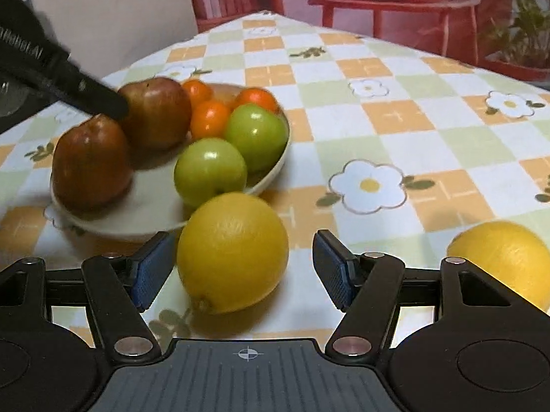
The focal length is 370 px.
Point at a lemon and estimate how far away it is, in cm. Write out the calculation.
Location: (234, 241)
Edge pixels: (178, 273), (285, 230)
Apparent size = √((285 - 178)² + (273 - 230)²) = 115 px
Real size ≈ 5.5 cm
Distance from the camera = focal length × real size / apparent size = 370 × 5.5 / 115 = 17.7 cm
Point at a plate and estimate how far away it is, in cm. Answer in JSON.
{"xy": [151, 207], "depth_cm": 26.0}
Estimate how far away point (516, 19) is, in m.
0.770
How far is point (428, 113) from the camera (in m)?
0.315
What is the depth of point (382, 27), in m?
0.841
